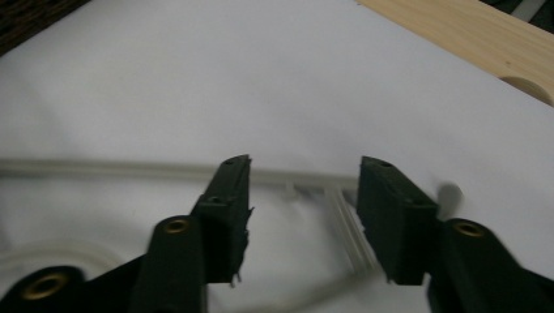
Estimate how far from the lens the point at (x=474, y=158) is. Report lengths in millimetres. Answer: 189 mm
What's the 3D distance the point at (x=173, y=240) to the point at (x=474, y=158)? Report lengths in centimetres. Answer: 20.1 cm
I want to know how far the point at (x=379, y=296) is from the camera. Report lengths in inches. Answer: 6.3 in
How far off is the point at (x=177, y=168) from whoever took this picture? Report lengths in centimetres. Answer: 19.7 cm
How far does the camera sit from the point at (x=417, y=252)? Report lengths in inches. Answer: 2.9 in
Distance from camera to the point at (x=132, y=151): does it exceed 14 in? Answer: nope
